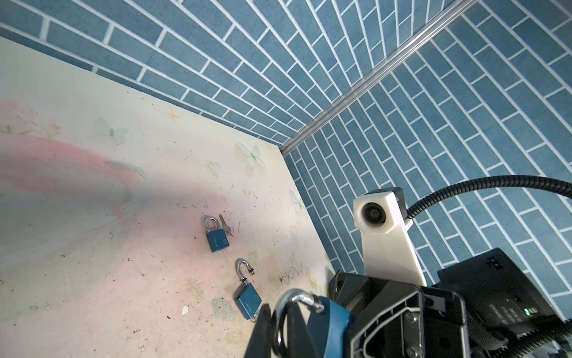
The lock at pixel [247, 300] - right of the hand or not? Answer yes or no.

no

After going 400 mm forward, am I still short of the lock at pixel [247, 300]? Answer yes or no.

no

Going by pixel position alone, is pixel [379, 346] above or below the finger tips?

below

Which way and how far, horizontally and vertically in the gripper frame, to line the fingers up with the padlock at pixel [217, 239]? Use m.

left 0.11 m and down 0.15 m

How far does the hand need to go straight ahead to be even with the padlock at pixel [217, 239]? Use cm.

roughly 24 cm

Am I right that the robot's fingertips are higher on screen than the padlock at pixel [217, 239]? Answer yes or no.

no

